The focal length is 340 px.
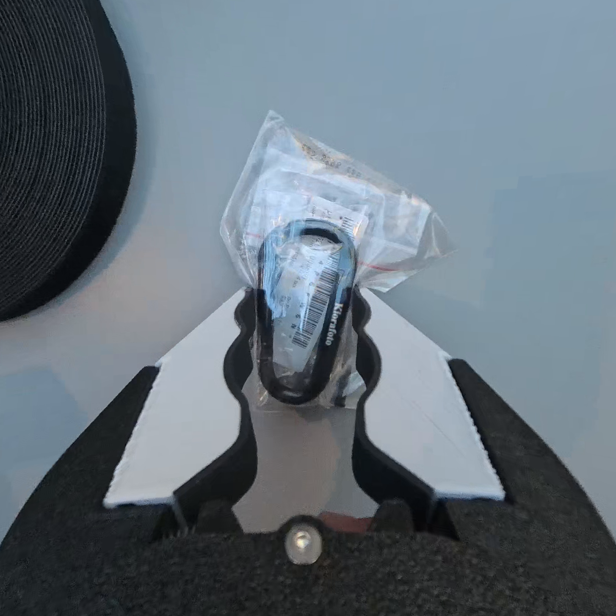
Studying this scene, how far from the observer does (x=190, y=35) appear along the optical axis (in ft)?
0.482

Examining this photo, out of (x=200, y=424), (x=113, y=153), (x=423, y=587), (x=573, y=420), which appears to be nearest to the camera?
(x=423, y=587)

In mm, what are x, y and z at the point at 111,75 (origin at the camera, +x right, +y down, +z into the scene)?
(-76, -89, 136)

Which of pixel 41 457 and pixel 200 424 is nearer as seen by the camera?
pixel 200 424

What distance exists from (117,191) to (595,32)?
0.668 ft

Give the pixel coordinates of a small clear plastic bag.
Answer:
(340, 209)

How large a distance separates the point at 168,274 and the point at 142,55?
0.298 feet

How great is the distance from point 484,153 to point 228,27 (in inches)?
4.64

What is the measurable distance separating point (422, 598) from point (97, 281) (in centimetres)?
17.3

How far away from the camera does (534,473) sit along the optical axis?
0.213 feet

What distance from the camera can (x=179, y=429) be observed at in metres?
0.073

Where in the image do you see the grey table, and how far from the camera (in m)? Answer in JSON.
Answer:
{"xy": [472, 95], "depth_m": 0.146}

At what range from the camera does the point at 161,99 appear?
0.494ft

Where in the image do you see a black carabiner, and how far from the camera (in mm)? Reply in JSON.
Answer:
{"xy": [300, 315], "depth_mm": 137}

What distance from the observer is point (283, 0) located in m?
0.144

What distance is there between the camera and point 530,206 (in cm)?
15.0

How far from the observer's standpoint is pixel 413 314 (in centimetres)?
15.8

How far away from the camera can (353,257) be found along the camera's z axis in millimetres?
138

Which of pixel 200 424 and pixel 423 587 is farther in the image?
pixel 200 424

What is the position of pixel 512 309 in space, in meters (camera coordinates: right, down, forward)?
(0.093, 0.001, 0.156)
